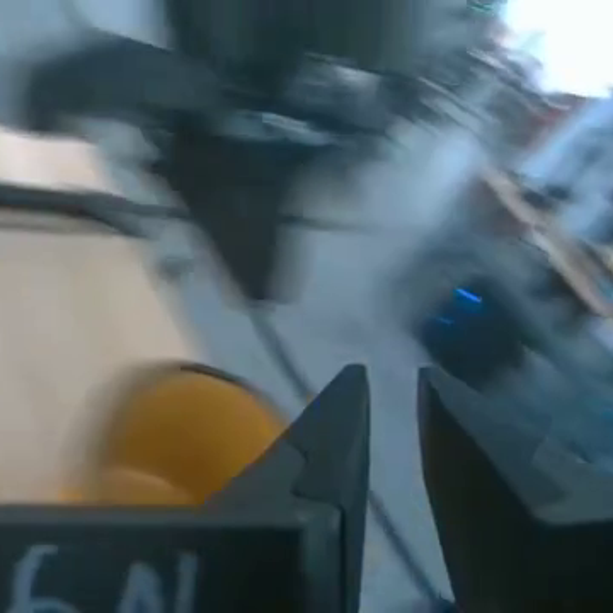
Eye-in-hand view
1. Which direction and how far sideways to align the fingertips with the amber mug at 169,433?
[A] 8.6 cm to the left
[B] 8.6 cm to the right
[A] 8.6 cm to the left
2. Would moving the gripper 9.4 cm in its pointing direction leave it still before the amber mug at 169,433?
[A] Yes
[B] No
[A] Yes
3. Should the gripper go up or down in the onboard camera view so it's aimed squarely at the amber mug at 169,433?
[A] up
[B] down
[B] down
